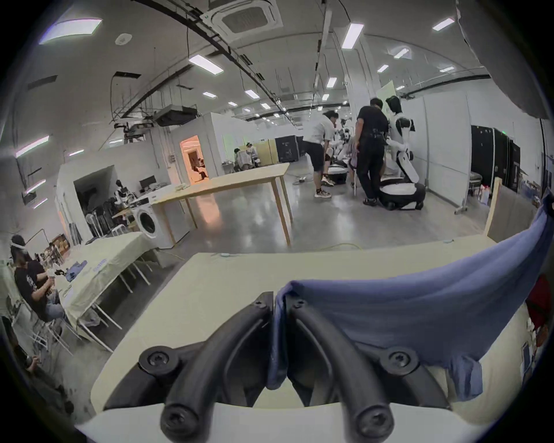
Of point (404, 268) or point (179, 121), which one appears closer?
point (404, 268)

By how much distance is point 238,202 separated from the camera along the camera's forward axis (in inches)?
138.52

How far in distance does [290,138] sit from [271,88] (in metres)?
2.72

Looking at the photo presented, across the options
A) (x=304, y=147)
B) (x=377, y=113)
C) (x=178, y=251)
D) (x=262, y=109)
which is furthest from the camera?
(x=262, y=109)

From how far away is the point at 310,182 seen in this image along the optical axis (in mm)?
3811

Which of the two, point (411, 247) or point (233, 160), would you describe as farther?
point (233, 160)

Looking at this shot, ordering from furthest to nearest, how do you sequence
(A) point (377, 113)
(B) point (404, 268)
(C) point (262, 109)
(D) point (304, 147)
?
(C) point (262, 109), (D) point (304, 147), (A) point (377, 113), (B) point (404, 268)

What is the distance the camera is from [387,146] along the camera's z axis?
167.7 cm

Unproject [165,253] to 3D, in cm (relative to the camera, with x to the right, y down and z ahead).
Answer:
(-161.2, 45.0, 198.8)

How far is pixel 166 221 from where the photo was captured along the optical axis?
1931 millimetres

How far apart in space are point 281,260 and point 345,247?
3.014 feet

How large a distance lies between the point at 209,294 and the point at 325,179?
3.16 m

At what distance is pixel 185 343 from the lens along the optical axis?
1.373 ft

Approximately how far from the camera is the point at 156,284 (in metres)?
1.39

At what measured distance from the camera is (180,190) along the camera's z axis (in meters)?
1.88

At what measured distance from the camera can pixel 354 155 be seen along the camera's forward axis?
6.975 ft

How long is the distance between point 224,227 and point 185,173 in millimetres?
5760

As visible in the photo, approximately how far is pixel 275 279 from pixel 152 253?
1.52 metres

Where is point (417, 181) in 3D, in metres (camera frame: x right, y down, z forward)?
(1.892, -0.543, 1.650)

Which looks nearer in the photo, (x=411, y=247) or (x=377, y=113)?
(x=411, y=247)

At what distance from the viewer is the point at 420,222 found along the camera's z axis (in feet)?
4.81

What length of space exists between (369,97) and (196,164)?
7.26 metres

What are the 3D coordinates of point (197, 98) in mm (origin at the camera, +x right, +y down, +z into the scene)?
(-3540, -5498, 5354)
